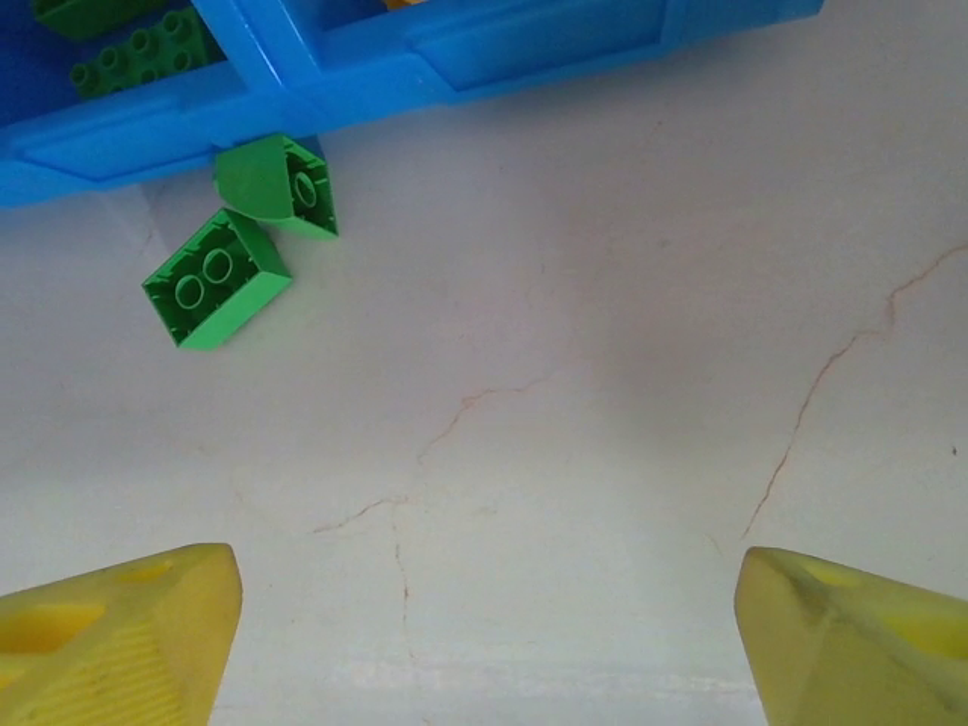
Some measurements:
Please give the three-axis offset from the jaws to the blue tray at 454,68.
Left 1.1 cm; up 7.1 cm; forward 13.1 cm
